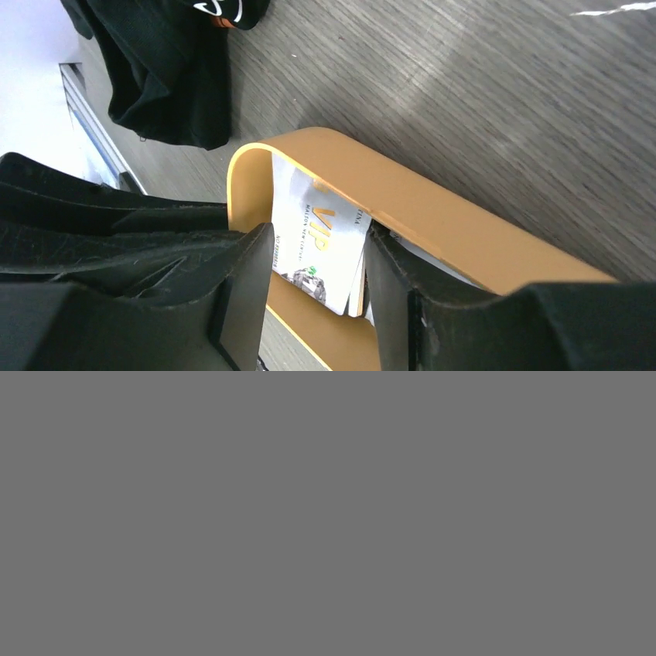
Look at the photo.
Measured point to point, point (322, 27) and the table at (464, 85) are 2.7 in apart.
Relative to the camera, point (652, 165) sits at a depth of 3.5 in.
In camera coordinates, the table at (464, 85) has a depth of 4.6 in.
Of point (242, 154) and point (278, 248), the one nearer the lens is point (242, 154).
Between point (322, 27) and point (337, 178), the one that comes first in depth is point (337, 178).
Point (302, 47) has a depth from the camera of 6.3 in.
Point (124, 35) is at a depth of 6.2 in.
